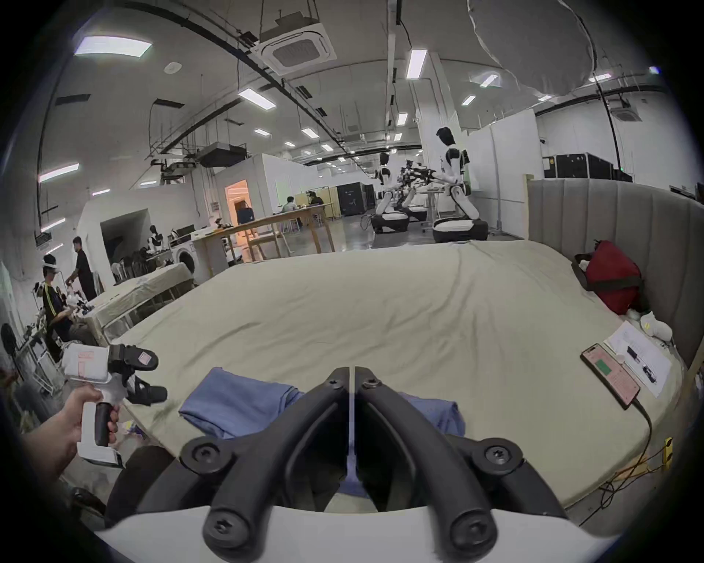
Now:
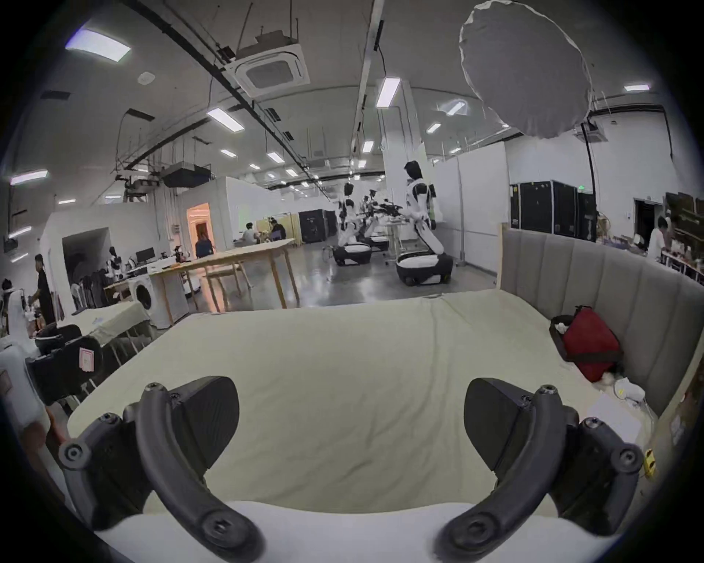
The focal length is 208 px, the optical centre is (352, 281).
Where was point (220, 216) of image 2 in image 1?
[259, 192]
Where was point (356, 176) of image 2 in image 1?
[393, 150]
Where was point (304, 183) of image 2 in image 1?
[340, 158]
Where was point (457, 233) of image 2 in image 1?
[493, 202]
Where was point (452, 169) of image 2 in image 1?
[486, 138]
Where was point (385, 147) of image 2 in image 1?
[419, 120]
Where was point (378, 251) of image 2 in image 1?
[417, 221]
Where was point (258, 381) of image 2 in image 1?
[292, 295]
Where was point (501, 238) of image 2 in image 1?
[526, 190]
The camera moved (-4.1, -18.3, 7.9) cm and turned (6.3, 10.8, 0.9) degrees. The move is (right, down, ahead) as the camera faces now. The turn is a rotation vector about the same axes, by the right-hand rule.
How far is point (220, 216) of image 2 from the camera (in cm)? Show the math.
Match in image 1: (259, 192)
Lens distortion: too large to triangulate
Depth by eye: about 582.8 cm
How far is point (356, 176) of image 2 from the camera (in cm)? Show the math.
Match in image 1: (393, 150)
Lens distortion: too large to triangulate
Depth by eye: about 740.5 cm
